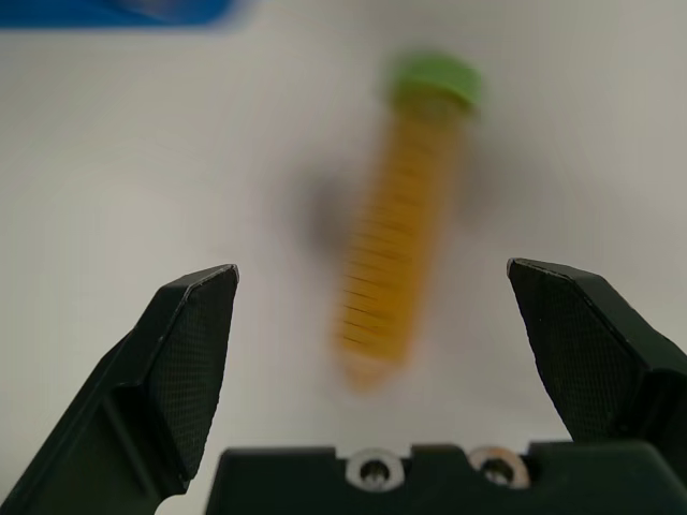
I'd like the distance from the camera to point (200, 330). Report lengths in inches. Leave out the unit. 3.1
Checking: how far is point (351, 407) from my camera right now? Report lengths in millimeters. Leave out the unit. 152
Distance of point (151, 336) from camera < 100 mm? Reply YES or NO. YES
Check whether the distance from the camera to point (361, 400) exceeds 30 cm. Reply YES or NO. NO
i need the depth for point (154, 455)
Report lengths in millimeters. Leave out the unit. 65
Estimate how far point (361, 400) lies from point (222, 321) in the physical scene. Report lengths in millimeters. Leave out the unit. 77
